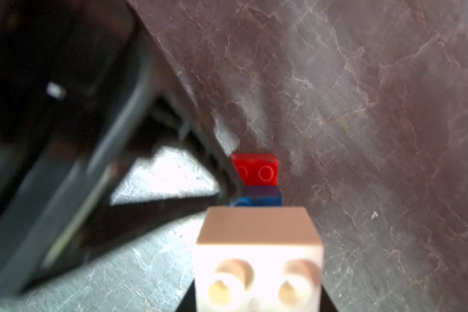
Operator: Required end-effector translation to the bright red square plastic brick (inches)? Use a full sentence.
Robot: Seen from the gripper's frame, the fingertips reach the bright red square plastic brick by moving 0.1 inches right, 0.9 inches up and 1.8 inches forward.
